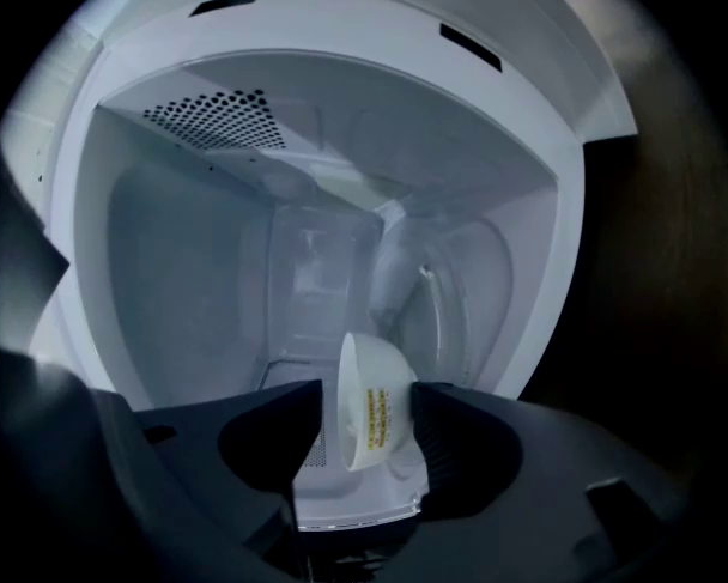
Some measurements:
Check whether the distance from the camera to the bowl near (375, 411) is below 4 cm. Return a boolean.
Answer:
False
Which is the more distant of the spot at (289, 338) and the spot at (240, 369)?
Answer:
spot at (289, 338)
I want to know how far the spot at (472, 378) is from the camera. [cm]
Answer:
8.7
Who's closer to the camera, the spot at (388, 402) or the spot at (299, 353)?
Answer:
spot at (388, 402)
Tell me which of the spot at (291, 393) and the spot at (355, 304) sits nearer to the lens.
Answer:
spot at (291, 393)
